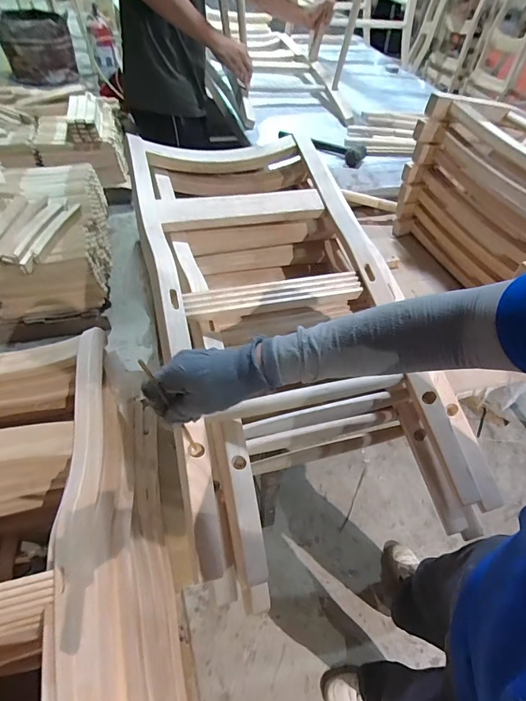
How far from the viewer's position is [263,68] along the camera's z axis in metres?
1.886

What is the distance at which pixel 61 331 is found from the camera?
1928mm

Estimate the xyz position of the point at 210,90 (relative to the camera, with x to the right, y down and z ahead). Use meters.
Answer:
(-0.214, -1.135, 1.915)

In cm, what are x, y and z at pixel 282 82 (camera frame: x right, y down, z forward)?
(11.0, -117.6, 189.4)

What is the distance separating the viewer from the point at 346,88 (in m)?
1.933

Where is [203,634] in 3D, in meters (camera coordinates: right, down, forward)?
(-0.165, 0.815, 1.010)

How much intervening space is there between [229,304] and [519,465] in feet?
4.847

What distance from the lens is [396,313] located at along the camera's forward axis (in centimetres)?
34.9

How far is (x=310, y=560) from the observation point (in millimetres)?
1138

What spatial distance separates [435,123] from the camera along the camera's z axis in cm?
94.2

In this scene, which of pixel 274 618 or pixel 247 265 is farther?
pixel 274 618

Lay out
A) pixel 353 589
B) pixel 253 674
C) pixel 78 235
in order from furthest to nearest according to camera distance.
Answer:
1. pixel 78 235
2. pixel 353 589
3. pixel 253 674

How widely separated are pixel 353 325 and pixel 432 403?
0.826ft

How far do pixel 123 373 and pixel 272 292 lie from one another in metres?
0.514

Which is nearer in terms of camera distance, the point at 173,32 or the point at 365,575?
the point at 365,575

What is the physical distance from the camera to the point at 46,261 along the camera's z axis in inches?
70.94

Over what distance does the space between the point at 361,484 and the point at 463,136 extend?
1064 millimetres

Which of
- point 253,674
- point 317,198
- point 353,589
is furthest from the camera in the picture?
point 353,589

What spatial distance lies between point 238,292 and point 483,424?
1.496m

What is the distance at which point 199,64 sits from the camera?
1.584 meters

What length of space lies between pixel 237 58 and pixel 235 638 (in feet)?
6.127

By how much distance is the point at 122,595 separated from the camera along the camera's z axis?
704mm
